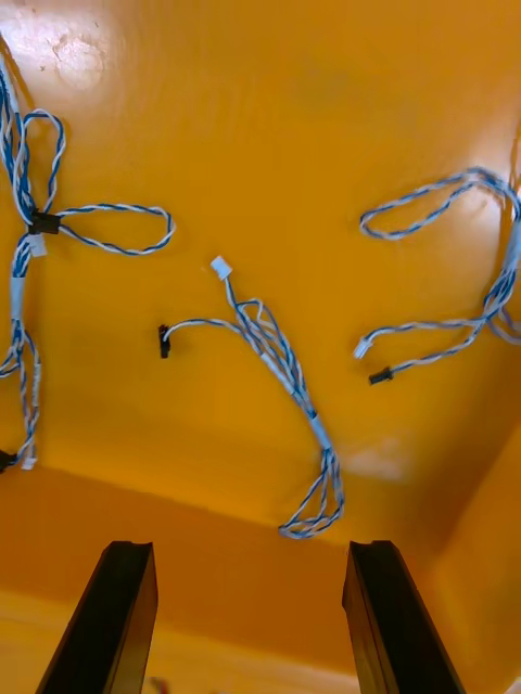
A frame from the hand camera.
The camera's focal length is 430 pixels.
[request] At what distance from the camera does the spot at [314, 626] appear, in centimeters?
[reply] Roughly 19cm from the viewpoint.
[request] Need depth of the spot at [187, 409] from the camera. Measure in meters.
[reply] I'd say 0.20m.
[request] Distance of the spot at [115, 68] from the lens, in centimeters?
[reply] 15cm, roughly.
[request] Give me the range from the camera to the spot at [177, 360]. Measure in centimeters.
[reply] It's roughly 20cm from the lens.
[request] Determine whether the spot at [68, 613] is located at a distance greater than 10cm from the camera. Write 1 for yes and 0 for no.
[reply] 1
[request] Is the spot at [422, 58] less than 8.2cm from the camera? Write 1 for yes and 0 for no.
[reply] 0
